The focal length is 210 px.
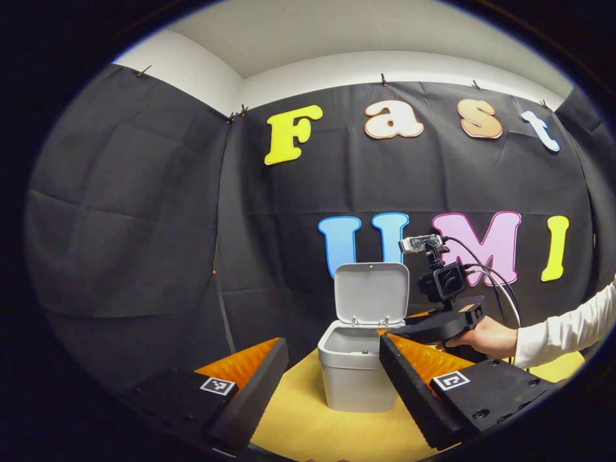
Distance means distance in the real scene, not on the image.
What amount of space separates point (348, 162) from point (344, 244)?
0.353m

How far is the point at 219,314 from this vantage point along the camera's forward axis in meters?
0.768

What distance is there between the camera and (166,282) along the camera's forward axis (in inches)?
23.63

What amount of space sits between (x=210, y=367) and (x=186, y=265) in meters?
0.738

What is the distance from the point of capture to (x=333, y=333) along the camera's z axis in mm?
489

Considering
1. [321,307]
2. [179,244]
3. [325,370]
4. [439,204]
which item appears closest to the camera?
[325,370]

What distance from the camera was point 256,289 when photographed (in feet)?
2.842

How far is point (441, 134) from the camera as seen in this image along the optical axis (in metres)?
0.574

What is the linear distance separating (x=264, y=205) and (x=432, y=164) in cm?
70.3

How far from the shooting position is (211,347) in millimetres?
675

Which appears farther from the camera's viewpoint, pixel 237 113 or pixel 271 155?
pixel 237 113

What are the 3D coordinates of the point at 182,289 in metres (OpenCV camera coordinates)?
(-0.487, 0.247, 0.652)

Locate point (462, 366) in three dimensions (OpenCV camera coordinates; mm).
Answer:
(77, 80, 59)

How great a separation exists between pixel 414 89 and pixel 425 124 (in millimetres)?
240

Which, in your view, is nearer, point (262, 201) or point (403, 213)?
point (403, 213)

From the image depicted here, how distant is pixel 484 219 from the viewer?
516mm

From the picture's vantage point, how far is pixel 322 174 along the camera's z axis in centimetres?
76.9

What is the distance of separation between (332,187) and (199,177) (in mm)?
582

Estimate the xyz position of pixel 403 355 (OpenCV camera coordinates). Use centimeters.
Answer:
(5.5, 8.6, 9.2)

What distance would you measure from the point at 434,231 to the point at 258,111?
1.077 meters

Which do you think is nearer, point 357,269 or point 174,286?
point 357,269

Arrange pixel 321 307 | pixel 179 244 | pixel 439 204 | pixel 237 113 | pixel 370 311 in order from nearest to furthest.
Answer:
pixel 370 311, pixel 439 204, pixel 179 244, pixel 321 307, pixel 237 113

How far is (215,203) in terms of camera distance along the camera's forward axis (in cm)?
86.1
